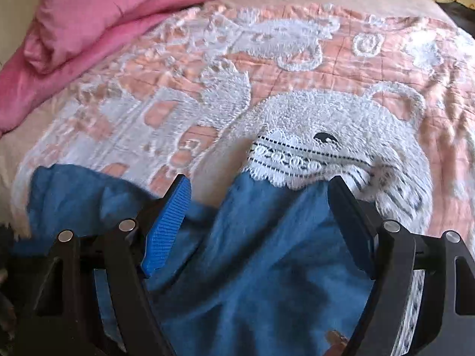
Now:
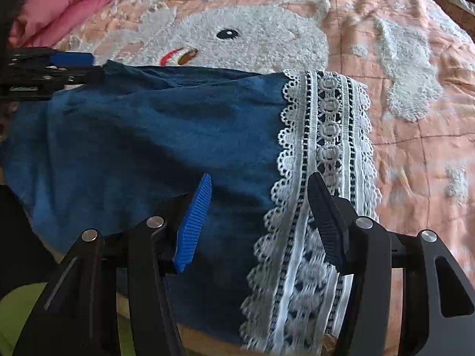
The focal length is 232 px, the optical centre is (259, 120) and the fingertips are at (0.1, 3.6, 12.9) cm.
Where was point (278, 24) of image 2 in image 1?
[379, 133]
